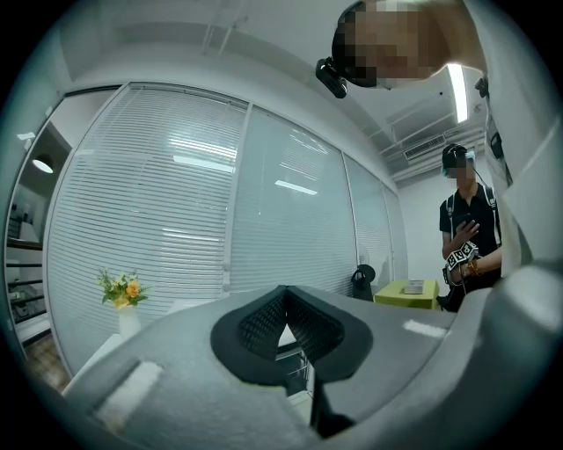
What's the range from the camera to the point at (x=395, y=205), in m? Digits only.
2.137

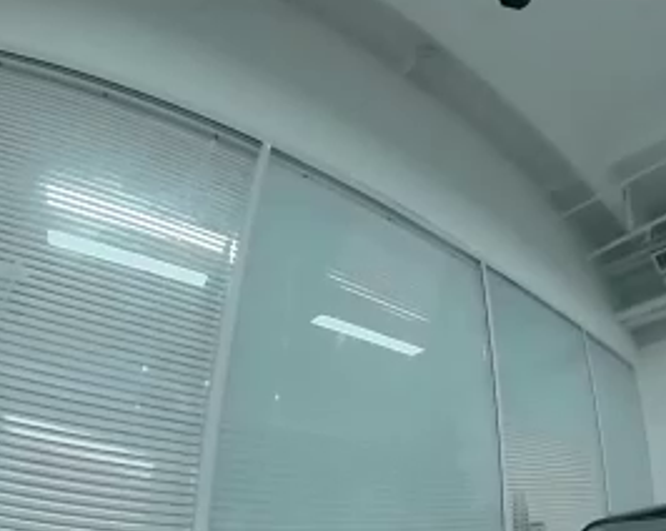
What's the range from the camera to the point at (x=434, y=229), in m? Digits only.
1.665

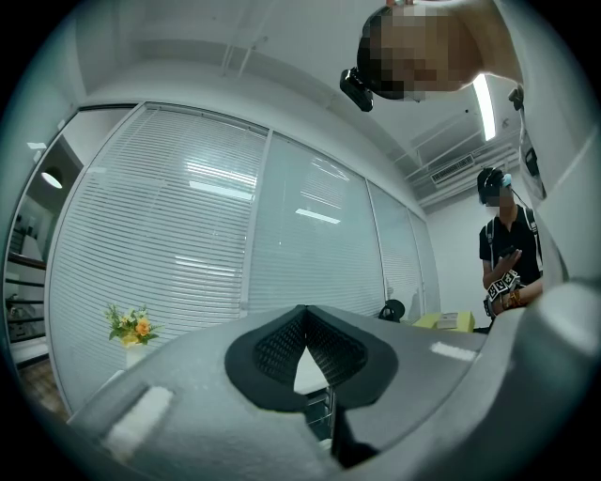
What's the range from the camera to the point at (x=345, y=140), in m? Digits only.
1.544

